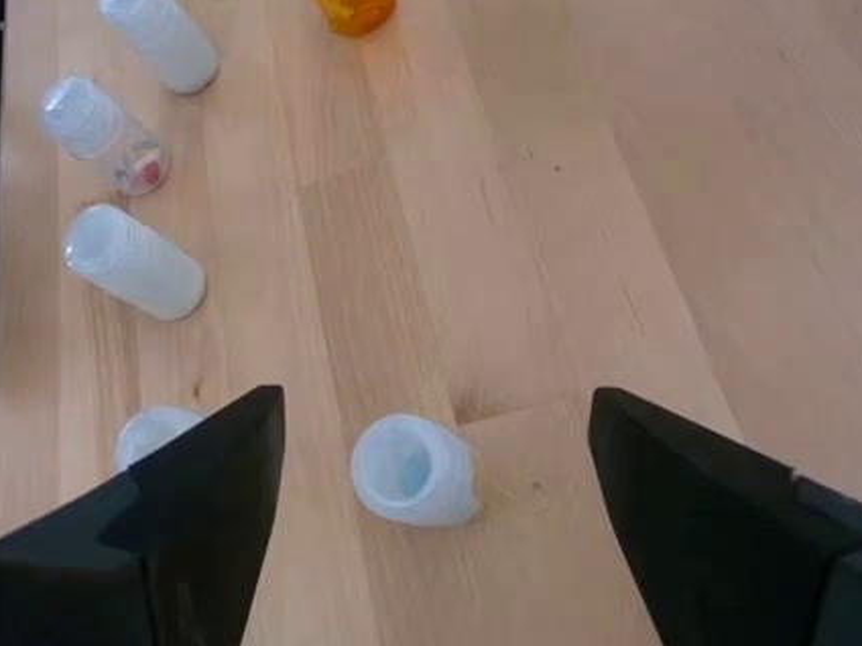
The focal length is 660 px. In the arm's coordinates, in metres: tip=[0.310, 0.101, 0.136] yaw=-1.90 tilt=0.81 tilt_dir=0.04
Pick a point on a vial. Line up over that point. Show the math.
Vial: at (413, 472)
Where the gripper would land: (556, 492)
Error right in the image ≈ -0.036 m
Error up in the image ≈ 0.003 m
Image right, in the arm's axes = (cos(yaw), sin(yaw)) = (cos(-1.90), sin(-1.90)) = (-0.323, -0.946)
Image up, in the arm's axes = (-sin(yaw), cos(yaw)) = (0.946, -0.323)
Move = error right × image right + error up × image up = -0.036 × (-0.323, -0.946) + 0.003 × (0.946, -0.323) = (0.014, 0.033) m
New position = tip + move = (0.310, 0.101) + (0.014, 0.033) = (0.324, 0.134) m
Distance to move = √(0.014² + 0.033²) = 0.036 m
Lined up before moving (within 0.02 m)? 0.036 ≥ 0.02, so no
